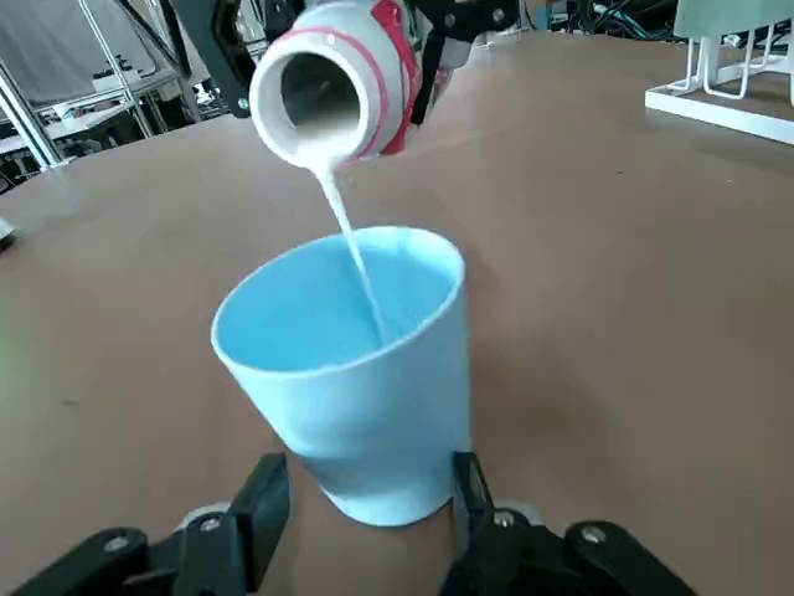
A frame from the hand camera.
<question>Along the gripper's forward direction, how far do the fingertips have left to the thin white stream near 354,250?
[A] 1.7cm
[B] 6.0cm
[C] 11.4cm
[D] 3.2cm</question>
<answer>A</answer>
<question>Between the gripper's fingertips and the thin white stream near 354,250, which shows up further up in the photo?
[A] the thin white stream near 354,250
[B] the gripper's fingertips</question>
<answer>A</answer>
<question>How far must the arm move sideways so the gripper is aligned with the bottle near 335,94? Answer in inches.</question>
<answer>0.4in to the left</answer>
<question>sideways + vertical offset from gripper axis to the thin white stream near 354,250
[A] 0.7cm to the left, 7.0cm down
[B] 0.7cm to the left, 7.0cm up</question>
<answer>B</answer>
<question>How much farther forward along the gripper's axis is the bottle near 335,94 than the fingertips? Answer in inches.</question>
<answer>0.3in</answer>
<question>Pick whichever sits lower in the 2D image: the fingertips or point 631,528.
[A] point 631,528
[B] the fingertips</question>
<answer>A</answer>
